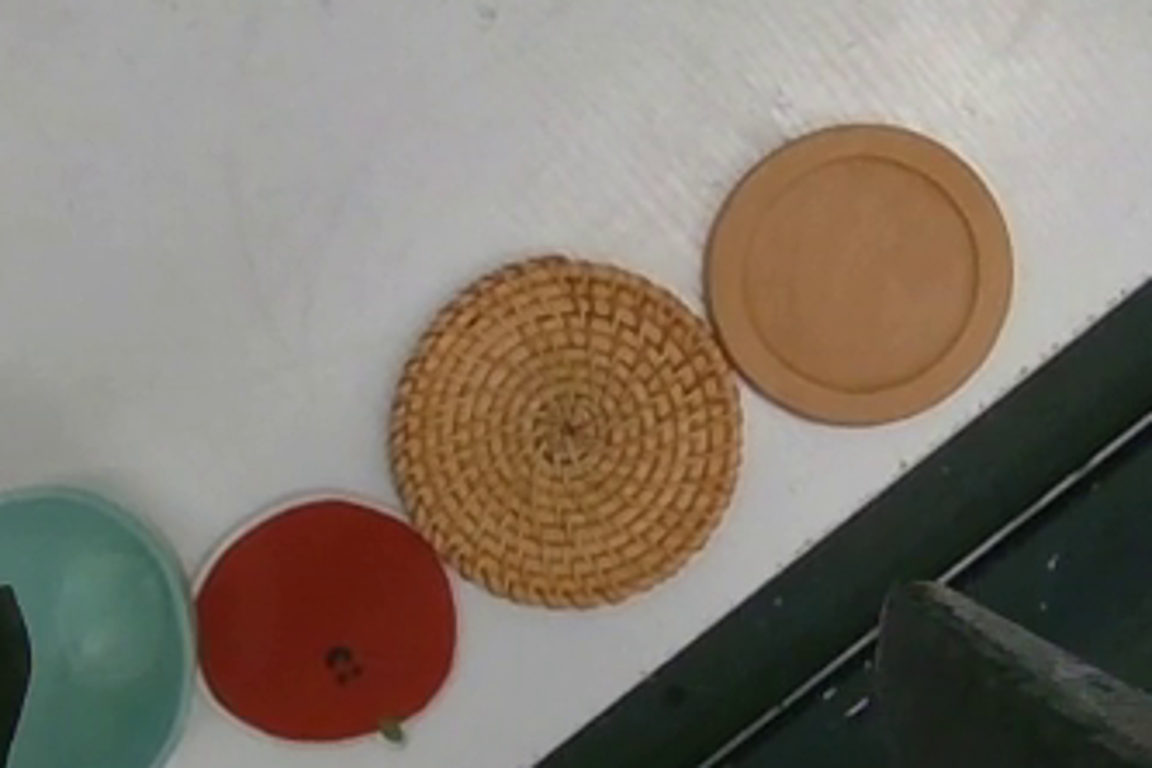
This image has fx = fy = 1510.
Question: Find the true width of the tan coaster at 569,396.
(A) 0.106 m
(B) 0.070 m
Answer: (A) 0.106 m

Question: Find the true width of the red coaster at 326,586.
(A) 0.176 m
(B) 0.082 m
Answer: (B) 0.082 m

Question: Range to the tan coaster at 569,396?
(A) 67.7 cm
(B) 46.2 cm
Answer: (B) 46.2 cm

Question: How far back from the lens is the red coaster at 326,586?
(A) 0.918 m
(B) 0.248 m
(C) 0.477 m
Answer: (C) 0.477 m

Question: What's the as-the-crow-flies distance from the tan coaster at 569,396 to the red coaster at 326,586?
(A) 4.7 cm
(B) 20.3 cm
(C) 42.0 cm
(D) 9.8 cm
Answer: (D) 9.8 cm

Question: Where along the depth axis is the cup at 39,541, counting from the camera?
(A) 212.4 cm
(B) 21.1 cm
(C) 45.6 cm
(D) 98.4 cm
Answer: (C) 45.6 cm

